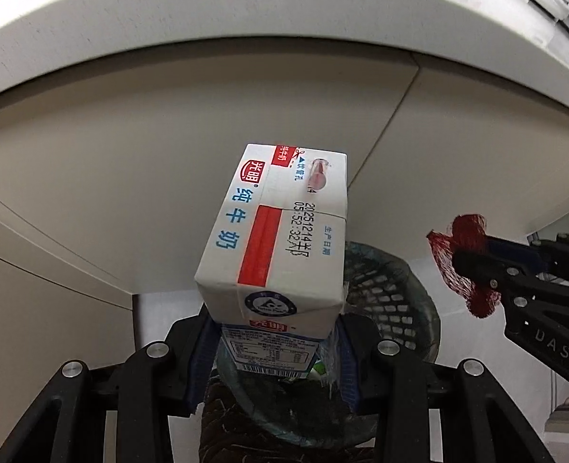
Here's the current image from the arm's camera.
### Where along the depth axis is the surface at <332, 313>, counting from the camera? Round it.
~8 cm

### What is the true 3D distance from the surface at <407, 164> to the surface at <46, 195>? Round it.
~38 cm

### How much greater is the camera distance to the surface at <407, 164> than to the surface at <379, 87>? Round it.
~11 cm

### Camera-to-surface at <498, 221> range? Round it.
~60 cm

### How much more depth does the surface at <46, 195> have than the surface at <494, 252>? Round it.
~6 cm

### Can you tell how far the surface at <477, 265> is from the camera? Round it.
~14 cm

